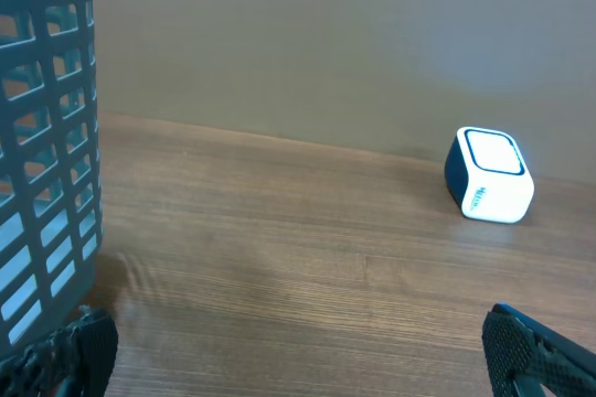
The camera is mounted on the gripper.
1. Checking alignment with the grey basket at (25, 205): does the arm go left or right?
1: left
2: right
1
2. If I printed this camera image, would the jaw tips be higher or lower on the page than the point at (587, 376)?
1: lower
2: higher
2
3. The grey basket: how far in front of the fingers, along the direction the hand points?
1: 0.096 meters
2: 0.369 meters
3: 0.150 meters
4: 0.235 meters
1
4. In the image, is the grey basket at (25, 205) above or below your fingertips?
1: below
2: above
2
